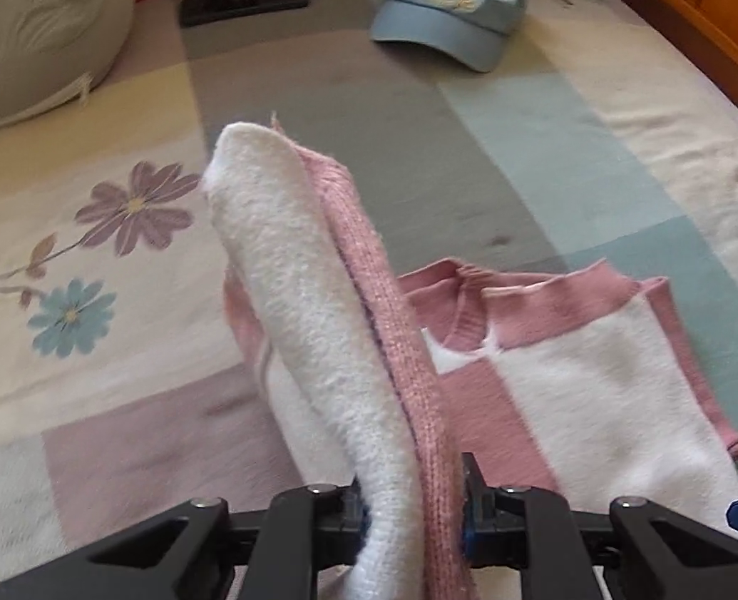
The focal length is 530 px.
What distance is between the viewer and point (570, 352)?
1.134 ft

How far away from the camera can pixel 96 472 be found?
29.2 cm

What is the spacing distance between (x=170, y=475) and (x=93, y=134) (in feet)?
1.110

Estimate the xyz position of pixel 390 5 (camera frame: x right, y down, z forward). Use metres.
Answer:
(0.018, -0.356, 0.573)

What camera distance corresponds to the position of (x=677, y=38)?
68.1 centimetres

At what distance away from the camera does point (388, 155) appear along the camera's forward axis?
454 millimetres

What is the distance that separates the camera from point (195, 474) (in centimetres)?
29.9

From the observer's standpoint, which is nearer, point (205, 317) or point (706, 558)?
point (706, 558)

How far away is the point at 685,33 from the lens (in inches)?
26.16

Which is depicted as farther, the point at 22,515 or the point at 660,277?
the point at 660,277

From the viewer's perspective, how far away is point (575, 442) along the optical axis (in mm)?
305

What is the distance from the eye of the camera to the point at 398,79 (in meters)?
0.518

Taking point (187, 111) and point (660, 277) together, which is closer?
point (660, 277)

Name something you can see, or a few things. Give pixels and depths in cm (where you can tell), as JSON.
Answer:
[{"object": "grey cat cushion", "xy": [14, 22]}, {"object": "dark phone", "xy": [246, 4], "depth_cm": 56.8}, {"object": "blue cap", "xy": [453, 11], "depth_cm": 54.2}]

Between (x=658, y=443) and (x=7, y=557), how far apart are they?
0.441 metres

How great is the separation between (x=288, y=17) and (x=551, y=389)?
1.683 ft

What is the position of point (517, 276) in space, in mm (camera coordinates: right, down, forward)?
(108, -18, 380)

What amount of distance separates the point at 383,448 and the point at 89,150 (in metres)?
0.458
